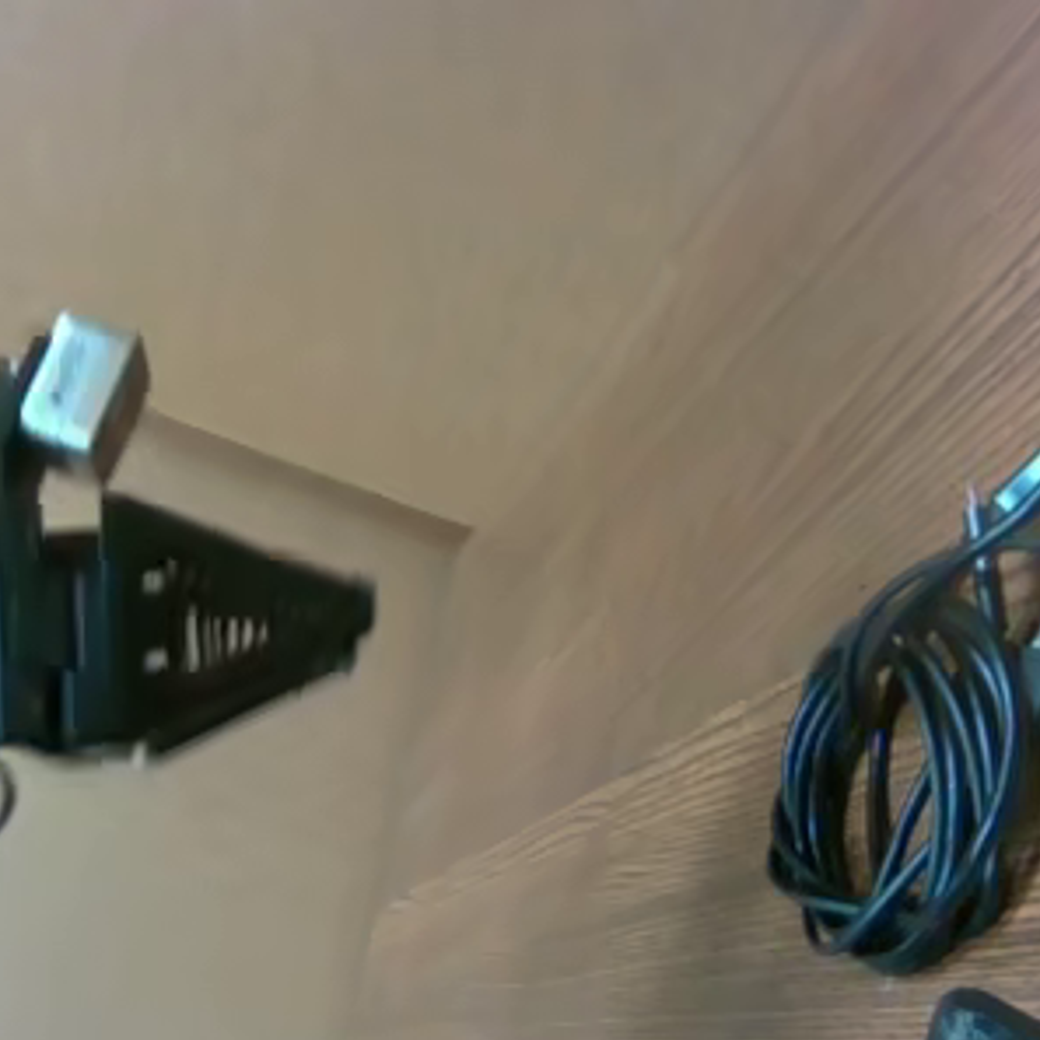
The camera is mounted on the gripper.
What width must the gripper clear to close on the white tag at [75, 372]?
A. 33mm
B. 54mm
A.
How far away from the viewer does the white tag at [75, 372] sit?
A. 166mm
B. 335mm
B.
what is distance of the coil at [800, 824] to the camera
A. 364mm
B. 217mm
A.
